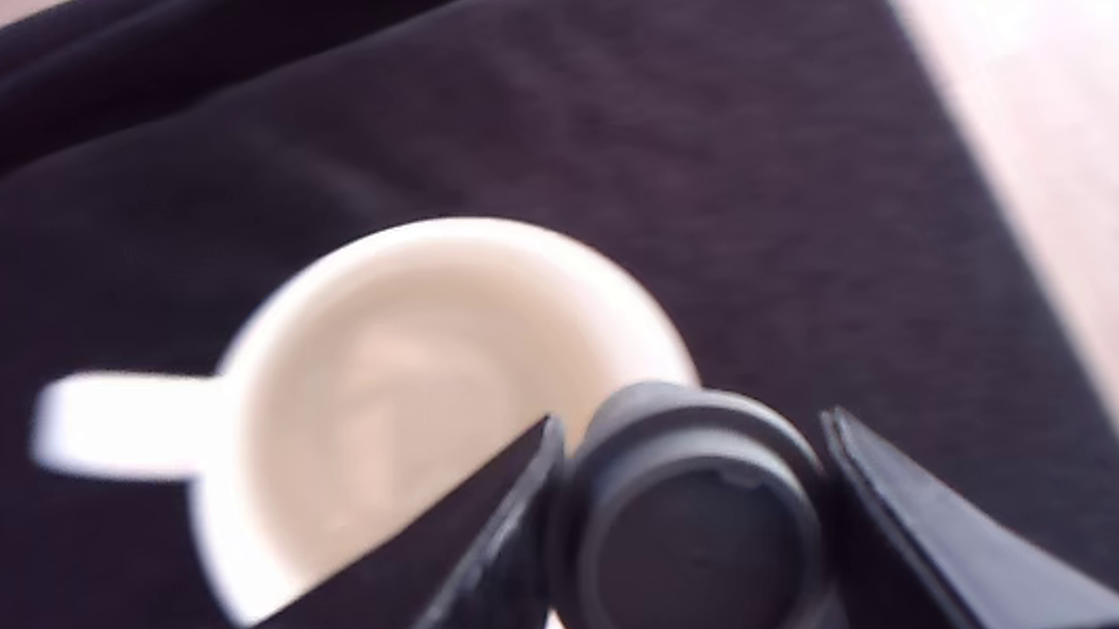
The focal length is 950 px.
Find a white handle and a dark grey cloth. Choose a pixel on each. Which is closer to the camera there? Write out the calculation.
White handle: pixel (104, 423), depth: about 20.8 cm
Dark grey cloth: pixel (655, 64), depth: about 25.9 cm
Compare the depths: 20.8 < 25.9
Closer to the camera: white handle
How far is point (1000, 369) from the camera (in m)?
0.29
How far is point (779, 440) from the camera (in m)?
0.12
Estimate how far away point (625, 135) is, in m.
0.25
